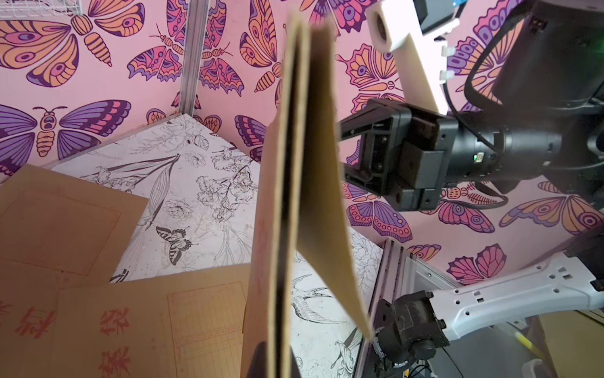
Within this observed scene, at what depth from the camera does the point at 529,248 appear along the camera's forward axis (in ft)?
2.226

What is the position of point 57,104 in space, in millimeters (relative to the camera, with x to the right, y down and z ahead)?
(-485, -157, 500)

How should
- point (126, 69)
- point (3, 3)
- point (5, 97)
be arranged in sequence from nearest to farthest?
point (3, 3)
point (5, 97)
point (126, 69)

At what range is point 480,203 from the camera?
0.677 metres

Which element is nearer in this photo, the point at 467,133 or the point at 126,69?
the point at 467,133

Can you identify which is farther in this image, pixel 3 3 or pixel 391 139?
pixel 3 3

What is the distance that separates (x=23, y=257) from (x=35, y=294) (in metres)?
0.070

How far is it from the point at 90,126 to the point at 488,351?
3.430ft

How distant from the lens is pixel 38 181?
0.473 meters

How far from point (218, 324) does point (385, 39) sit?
0.448m

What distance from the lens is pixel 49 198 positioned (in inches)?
18.12

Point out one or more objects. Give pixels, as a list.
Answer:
- file bag [280,203]

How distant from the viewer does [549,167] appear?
9.73 inches

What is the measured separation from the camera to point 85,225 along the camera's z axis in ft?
1.505

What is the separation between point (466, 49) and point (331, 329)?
0.567 m

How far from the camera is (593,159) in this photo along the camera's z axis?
0.239 m

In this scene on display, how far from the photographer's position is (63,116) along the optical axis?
1.706 ft

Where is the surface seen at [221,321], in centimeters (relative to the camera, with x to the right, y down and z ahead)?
(-14.4, 21.8, 45.3)
